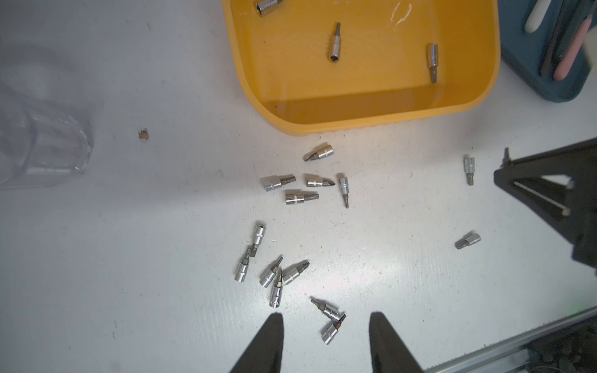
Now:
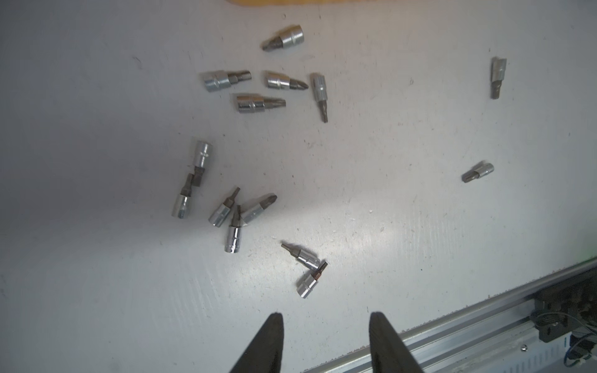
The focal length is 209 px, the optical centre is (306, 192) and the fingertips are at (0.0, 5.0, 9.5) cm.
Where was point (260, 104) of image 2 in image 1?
[301, 199]
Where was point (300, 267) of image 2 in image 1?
[325, 318]
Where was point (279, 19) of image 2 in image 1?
[316, 139]
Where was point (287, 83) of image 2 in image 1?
[321, 183]
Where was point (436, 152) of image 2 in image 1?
[433, 225]
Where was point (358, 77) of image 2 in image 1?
[371, 174]
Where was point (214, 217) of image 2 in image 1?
[264, 280]
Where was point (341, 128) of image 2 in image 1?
[358, 211]
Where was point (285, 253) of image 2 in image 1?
[313, 306]
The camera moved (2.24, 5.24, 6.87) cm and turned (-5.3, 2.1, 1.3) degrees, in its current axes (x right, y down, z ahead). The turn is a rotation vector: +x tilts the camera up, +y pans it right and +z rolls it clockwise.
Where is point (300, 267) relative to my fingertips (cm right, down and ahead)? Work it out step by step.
In image 1: (325, 318)
Lens distortion: small, but non-square pixels can throw off triangulation
Depth ≈ 20.4 cm
Right of the camera ≈ -0.6 cm
Down from the camera ≈ 6.8 cm
Offset = (right, down, depth) − fingertips = (-0.6, 6.8, 20.4) − (0.0, 5.0, 9.5) = (-0.6, 1.8, 10.9) cm
If I closed now, would that point be between the fingertips? no
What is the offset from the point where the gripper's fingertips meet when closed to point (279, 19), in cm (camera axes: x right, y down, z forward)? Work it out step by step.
In image 1: (316, 139)
Lens distortion: small
Corrected for the turn = (316, 139) rotated by (5.3, -2.1, -1.3) degrees = (307, 118)
Parallax in y = 118 − 19 = 99 px
Pixels from centre = 118 − 192 = -74 px
Depth = (focal length × move down − pixels from centre × move ahead) ÷ parallax = (209 × 5.24 − (-74) × 6.87) ÷ 99 = (1095.16 − (-508.38)) ÷ 99 = 1603.54 ÷ 99 = 16.2 cm
Right of the camera ≈ -2.2 cm
Down from the camera ≈ -12.6 cm
Offset = (right, down, depth) − fingertips = (-2.2, -12.6, 16.2) − (0.0, 5.0, 9.5) = (-2.2, -17.6, 6.7) cm
If I closed now, would that point be between the fingertips? no
